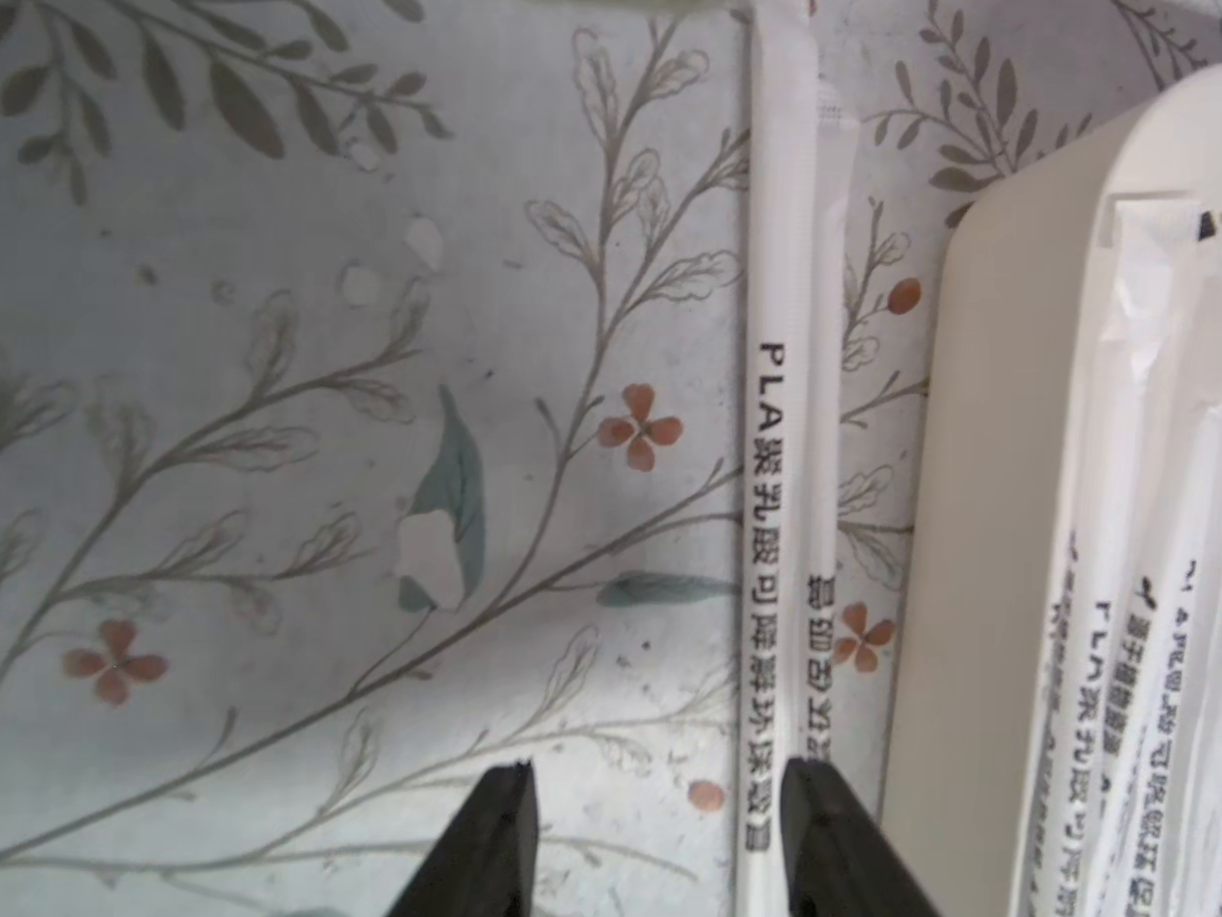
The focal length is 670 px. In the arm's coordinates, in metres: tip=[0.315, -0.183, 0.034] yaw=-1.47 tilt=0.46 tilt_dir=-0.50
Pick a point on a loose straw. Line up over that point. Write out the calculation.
Loose straw: pixel (777, 405)
Going straight down, the gripper lands at: (641, 713)
Error right in the image ≈ 0.025 m
Error up in the image ≈ 0.051 m
Image right, in the arm's axes = (cos(yaw), sin(yaw)) = (cos(-1.47), sin(-1.47)) = (0.101, -0.995)
Image up, in the arm's axes = (-sin(yaw), cos(yaw)) = (0.995, 0.101)
Move = error right × image right + error up × image up = 0.025 × (0.101, -0.995) + 0.051 × (0.995, 0.101) = (0.053, -0.020) m
Target = tip + move = (0.315, -0.183) + (0.053, -0.020) = (0.368, -0.203) m
Distance to move = √(0.053² + (-0.020)²) = 0.057 m
Lined up to begin with (within 0.02 m)? 0.057 ≥ 0.02, so no
